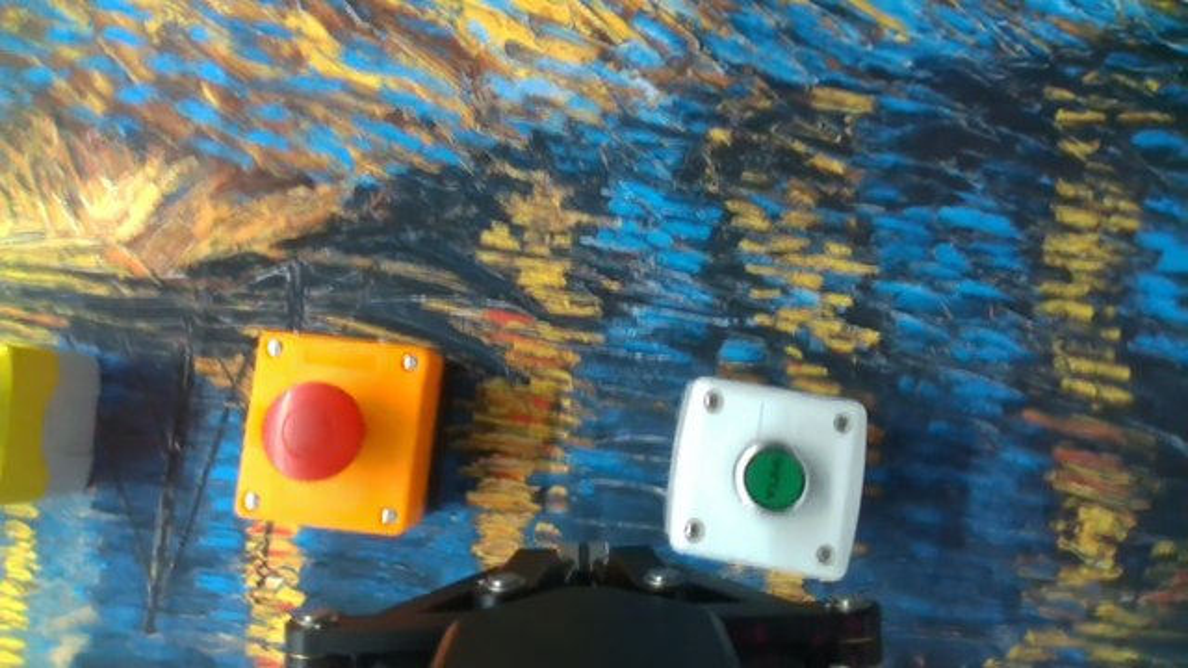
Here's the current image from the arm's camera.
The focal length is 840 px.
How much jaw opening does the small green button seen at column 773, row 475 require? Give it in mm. I'd estimate 23 mm.
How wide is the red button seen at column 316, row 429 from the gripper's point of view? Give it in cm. Best guess: 3.9 cm.
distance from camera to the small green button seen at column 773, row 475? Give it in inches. 12.8 in.
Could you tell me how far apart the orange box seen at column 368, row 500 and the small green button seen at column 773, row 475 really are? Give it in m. Looks like 0.166 m.
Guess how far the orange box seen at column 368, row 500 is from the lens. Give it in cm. About 35.0 cm from the camera.
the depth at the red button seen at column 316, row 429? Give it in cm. Approximately 33.2 cm.
